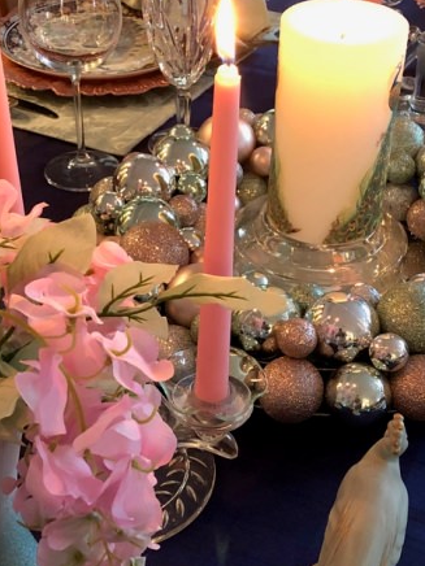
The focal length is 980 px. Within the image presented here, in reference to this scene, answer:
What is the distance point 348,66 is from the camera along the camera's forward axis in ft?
2.19

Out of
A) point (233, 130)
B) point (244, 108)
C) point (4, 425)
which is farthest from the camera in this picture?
point (244, 108)

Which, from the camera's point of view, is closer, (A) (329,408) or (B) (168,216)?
(A) (329,408)

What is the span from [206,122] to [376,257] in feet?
0.89

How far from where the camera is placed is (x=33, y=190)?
0.93 m

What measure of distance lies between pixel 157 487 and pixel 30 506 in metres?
0.27

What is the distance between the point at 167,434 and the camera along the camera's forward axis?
0.39m

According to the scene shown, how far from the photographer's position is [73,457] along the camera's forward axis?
359 millimetres

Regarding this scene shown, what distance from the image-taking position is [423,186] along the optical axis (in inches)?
32.8

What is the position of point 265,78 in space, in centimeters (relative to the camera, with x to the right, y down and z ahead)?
(6, -24, 114)

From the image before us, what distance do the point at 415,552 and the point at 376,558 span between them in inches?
4.8

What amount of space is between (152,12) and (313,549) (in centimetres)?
50

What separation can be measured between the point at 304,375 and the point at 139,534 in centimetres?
30

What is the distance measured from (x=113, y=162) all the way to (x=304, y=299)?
312 mm

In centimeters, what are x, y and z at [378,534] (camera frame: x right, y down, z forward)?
(8, 13, 49)

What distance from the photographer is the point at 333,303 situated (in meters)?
0.69

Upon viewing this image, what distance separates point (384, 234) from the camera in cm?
82

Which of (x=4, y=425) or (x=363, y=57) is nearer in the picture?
(x=4, y=425)

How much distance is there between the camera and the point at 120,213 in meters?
0.80

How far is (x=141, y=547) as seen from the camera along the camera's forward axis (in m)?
0.38

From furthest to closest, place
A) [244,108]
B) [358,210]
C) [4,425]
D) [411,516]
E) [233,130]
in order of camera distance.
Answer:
[244,108]
[358,210]
[411,516]
[233,130]
[4,425]

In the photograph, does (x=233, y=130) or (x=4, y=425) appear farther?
(x=233, y=130)

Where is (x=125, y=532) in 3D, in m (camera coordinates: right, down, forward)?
(-0.03, 0.10, 0.38)
